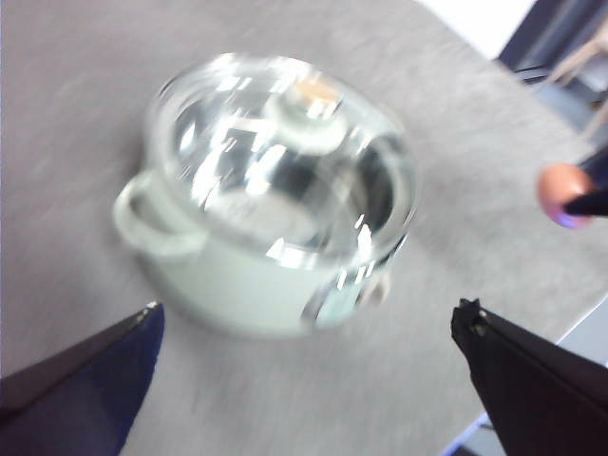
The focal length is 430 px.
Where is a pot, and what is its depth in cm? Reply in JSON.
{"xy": [257, 257], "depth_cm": 29.8}
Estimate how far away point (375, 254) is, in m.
0.337
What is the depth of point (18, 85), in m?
0.515
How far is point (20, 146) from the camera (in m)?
0.461
